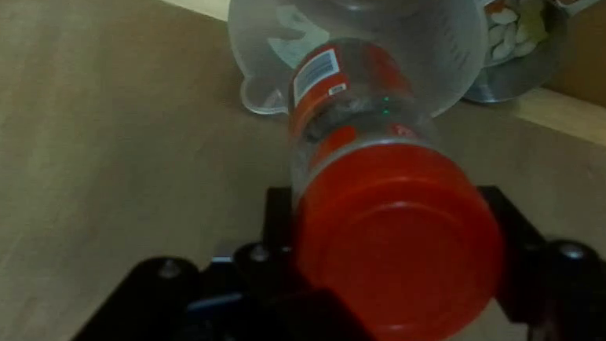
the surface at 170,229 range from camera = 29.7 cm.
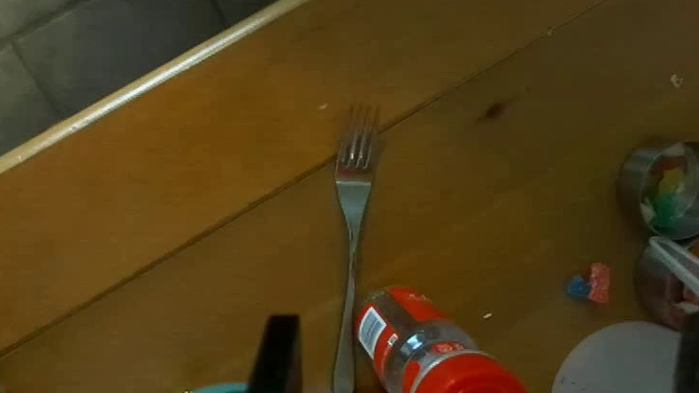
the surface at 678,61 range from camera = 45.5 cm.
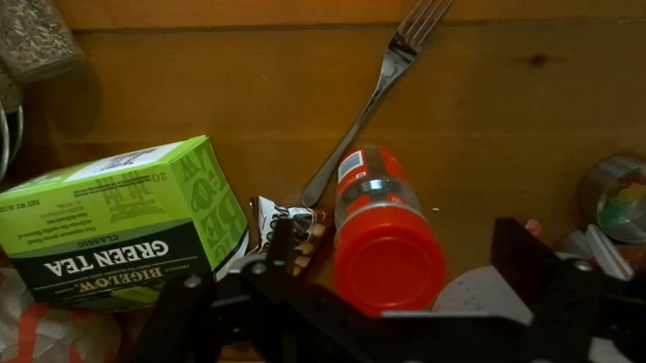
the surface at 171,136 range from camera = 30.4 cm.
